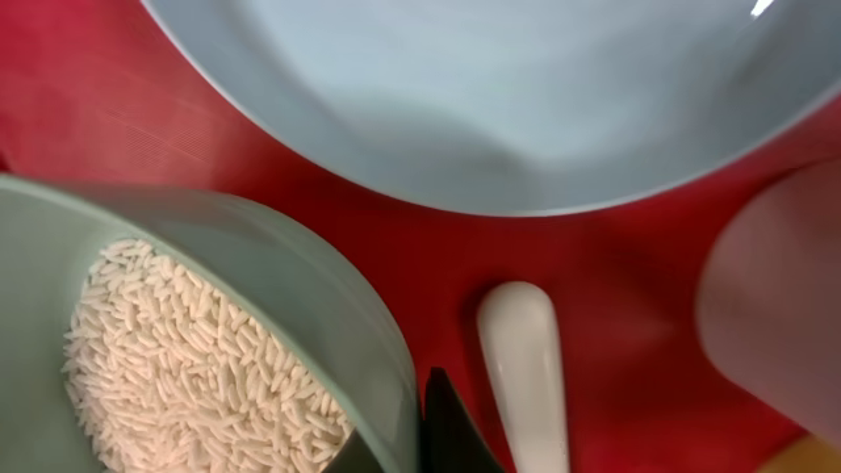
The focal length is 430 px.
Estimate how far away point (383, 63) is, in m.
0.10
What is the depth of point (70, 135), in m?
0.12
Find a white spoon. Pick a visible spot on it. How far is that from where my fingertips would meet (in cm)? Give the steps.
Where the fingertips would meet: at (417, 388), depth ≈ 9.5 cm
White spoon: at (518, 327), depth ≈ 11.5 cm
Ahead = object depth - fingertip depth = 11.5 - 9.5 = 2.0 cm
Right of the fingertips ≈ 2.7 cm
Down from the fingertips ≈ -0.9 cm
Straight-line distance = √(ahead² + right² + down²) = √(2.0² + 2.7² + (-0.9)²) = 3.5 cm
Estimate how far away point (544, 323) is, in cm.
11.7
